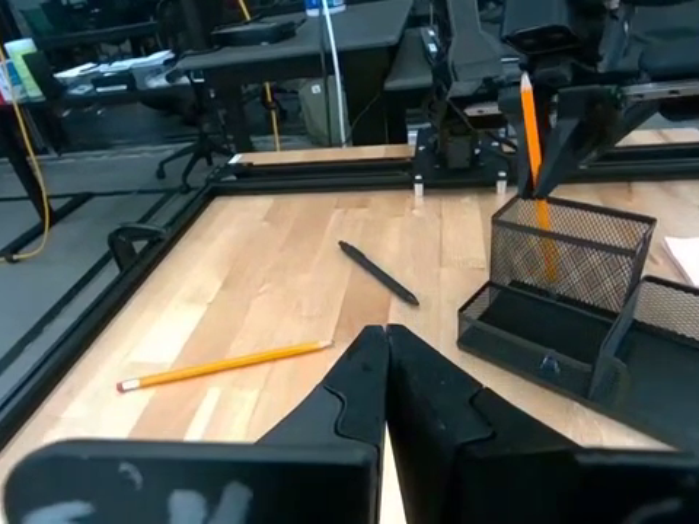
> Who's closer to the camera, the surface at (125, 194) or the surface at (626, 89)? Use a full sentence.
Of the surface at (626, 89) and the surface at (125, 194), the one nearer the lens is the surface at (626, 89).
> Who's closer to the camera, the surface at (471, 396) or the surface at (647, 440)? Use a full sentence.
Of the surface at (647, 440) and the surface at (471, 396), the one nearer the lens is the surface at (471, 396).
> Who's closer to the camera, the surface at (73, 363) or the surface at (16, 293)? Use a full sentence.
Of the surface at (16, 293) and the surface at (73, 363), the one nearer the lens is the surface at (73, 363).
